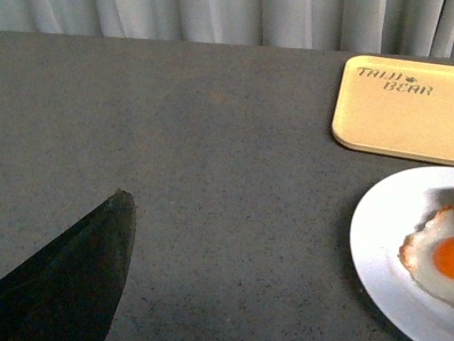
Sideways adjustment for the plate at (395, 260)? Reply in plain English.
The arm's lateral step to align the jaws with the plate at (395, 260) is 0.092m right.
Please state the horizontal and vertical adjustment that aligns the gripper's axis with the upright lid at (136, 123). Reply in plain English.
I can't see the upright lid here.
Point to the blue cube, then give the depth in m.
I don't see any blue cube in this image.
